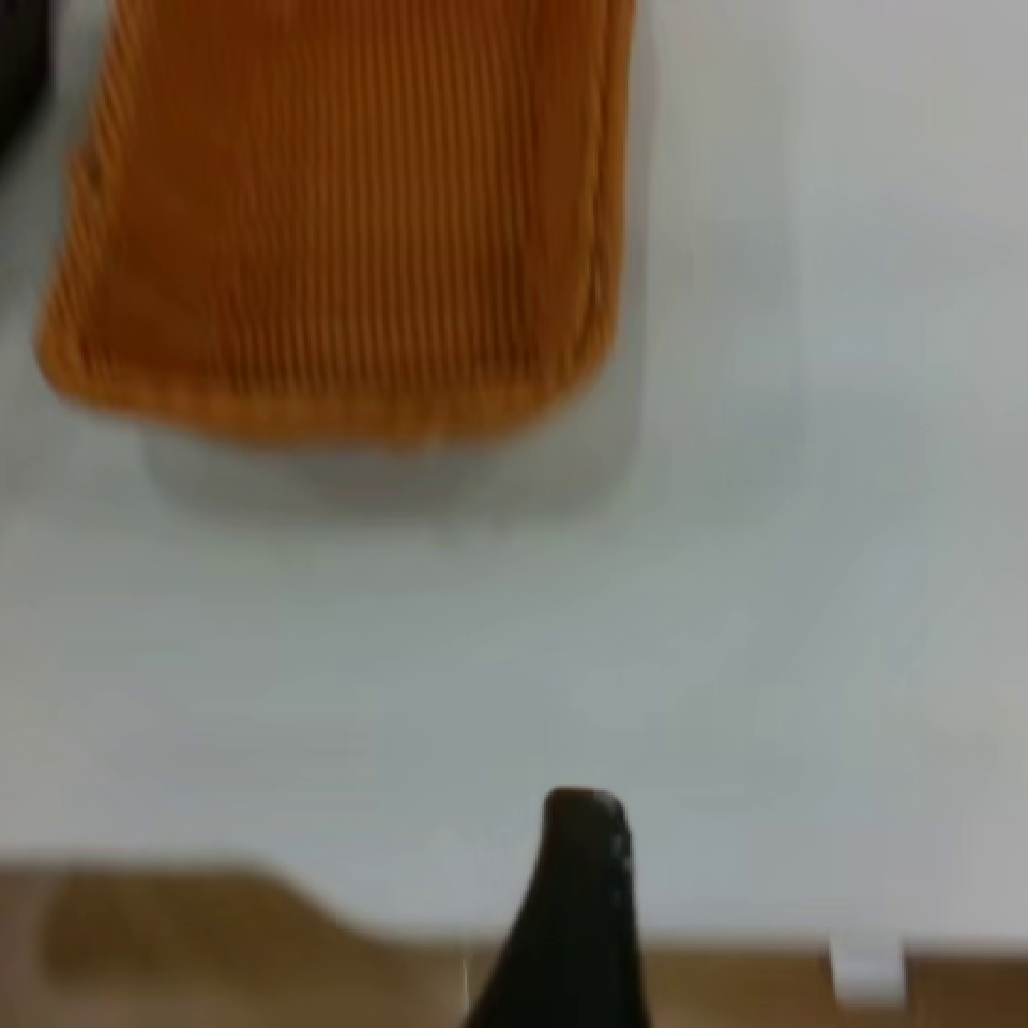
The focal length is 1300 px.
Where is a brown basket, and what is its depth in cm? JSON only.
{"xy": [345, 213], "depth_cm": 53.3}
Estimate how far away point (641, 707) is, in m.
0.451
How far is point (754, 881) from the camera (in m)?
0.428
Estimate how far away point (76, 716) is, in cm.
47.6
